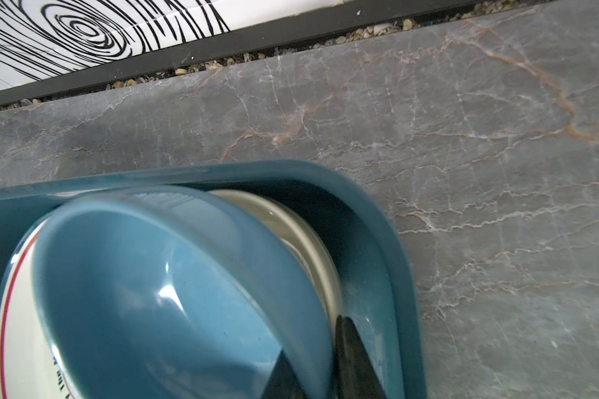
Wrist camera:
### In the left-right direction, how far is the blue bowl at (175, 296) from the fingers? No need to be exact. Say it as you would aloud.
left sixty-four millimetres

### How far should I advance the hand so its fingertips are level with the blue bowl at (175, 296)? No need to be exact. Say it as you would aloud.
twenty-one millimetres

